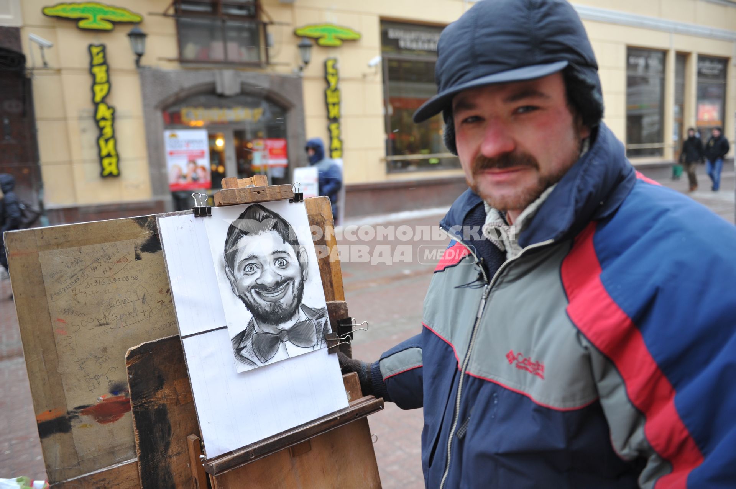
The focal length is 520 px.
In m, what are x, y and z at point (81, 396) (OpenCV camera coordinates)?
(-0.81, 0.43, 1.46)

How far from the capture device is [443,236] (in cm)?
880

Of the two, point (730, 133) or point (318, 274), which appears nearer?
point (318, 274)

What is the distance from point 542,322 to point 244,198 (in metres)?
0.99

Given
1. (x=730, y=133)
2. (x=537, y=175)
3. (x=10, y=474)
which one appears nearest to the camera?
(x=537, y=175)

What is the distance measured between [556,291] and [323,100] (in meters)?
10.3

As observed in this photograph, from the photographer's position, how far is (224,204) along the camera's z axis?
5.27 ft

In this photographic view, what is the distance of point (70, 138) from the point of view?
344 inches

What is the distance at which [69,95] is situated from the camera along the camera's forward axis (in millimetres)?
8633

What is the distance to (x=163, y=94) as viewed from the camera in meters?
9.28

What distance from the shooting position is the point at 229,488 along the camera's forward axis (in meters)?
1.53

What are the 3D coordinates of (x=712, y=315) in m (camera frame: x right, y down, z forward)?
(0.57, 0.12, 0.86)

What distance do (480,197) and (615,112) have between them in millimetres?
16398

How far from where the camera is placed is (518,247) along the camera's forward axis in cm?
122

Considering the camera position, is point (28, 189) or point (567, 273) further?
point (28, 189)

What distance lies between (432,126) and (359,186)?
2.64 metres

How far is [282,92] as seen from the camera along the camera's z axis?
10.4 meters

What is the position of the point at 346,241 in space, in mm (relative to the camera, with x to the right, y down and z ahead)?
(-405, -64, 9688)

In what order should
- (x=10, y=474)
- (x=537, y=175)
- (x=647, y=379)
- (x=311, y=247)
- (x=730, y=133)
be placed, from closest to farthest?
(x=647, y=379) → (x=537, y=175) → (x=311, y=247) → (x=10, y=474) → (x=730, y=133)

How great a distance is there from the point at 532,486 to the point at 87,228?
1347mm

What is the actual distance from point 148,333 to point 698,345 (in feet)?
4.56

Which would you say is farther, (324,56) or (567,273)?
(324,56)

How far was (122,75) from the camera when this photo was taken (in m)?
8.95
